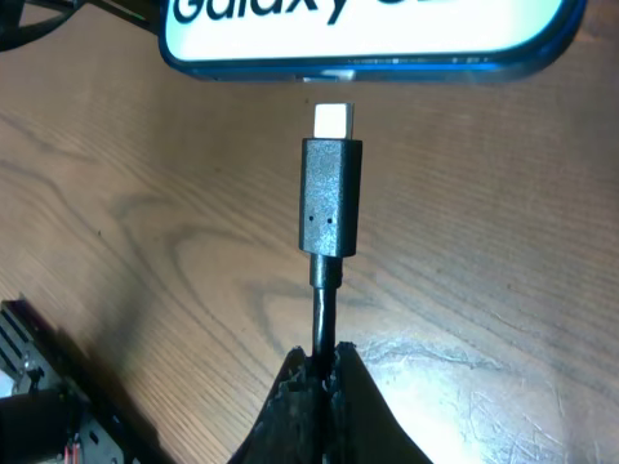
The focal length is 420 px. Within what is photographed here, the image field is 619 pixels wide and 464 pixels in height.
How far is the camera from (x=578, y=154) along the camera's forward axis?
219mm

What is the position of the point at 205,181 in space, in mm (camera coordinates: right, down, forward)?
(-92, -45, 370)

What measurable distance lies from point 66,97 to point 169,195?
0.854 ft

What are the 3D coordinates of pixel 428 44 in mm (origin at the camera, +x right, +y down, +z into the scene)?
(17, -27, 60)

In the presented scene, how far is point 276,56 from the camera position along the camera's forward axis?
0.07 meters

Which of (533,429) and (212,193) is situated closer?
(533,429)

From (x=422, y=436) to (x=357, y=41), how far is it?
0.24 meters

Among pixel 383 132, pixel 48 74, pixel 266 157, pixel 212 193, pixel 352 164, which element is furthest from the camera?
pixel 48 74

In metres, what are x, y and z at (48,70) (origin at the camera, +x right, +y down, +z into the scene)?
(-0.355, -0.220, 0.564)

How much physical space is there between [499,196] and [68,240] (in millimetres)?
455

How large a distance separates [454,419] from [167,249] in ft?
0.90

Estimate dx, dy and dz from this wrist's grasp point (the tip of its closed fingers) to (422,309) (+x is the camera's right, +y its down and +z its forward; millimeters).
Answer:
(68, 13, 158)

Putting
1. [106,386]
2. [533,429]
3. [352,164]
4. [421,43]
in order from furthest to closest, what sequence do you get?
[106,386] > [533,429] > [352,164] > [421,43]

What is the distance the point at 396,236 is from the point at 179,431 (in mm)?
243

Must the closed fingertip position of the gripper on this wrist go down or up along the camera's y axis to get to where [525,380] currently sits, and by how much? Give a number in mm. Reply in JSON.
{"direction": "down", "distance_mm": 44}

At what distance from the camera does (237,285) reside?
33.4 centimetres

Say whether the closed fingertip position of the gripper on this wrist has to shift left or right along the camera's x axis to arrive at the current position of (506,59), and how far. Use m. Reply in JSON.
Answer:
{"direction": "right", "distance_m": 0.027}

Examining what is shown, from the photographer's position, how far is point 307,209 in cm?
9.0

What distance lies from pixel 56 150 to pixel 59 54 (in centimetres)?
13.7

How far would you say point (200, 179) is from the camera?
0.37 meters

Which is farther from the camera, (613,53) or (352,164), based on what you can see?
(613,53)

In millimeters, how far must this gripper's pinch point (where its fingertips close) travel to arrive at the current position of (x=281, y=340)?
215

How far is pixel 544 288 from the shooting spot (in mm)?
219

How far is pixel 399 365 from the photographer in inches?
10.06

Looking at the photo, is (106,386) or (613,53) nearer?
(613,53)

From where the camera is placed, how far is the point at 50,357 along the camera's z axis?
431 mm

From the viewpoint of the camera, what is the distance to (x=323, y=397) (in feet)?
0.24
